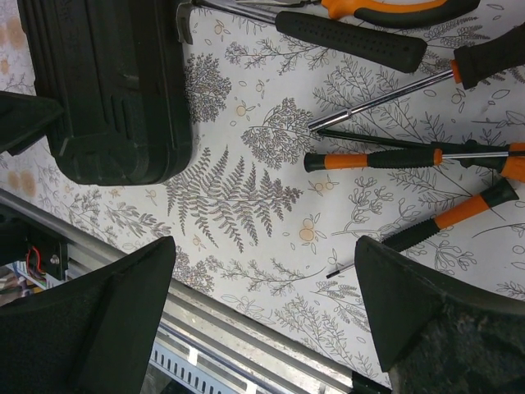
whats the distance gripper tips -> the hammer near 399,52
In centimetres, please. 15
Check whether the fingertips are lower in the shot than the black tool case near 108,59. yes
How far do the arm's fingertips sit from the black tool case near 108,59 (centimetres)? 21
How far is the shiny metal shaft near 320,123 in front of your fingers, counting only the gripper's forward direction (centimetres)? 12
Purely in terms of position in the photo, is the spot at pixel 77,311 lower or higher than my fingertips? lower
